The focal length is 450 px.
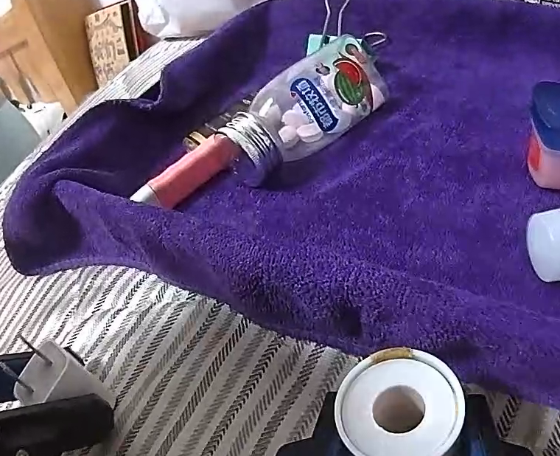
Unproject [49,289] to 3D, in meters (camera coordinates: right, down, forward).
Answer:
(-0.127, 0.027, 0.223)

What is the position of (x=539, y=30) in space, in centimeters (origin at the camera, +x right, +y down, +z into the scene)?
(13.4, -11.6, 20.5)

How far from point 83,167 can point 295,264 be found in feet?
0.52

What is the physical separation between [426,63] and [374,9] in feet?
0.19

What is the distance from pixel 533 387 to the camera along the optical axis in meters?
0.09

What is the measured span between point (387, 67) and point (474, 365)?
19.5cm

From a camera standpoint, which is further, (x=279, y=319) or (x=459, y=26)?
(x=459, y=26)

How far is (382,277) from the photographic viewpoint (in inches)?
4.26

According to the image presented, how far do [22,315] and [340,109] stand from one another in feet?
0.64

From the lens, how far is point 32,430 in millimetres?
119

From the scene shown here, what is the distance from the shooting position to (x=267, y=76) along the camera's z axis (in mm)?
289

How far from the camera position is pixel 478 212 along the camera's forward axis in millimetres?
155

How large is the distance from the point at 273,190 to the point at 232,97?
10.7 cm

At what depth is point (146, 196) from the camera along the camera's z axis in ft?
0.67

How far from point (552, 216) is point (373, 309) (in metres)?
0.06

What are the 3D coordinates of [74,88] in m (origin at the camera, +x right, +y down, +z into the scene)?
(-0.421, -0.280, 0.811)

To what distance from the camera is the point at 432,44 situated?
0.25m

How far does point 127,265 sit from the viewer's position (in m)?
0.21

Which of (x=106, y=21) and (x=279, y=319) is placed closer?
(x=279, y=319)

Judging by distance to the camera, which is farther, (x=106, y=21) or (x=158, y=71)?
(x=106, y=21)

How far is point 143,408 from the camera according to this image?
0.15 m

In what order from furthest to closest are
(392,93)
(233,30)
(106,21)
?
(106,21) > (233,30) > (392,93)

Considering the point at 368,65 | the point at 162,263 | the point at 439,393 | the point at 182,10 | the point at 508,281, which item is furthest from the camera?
the point at 182,10
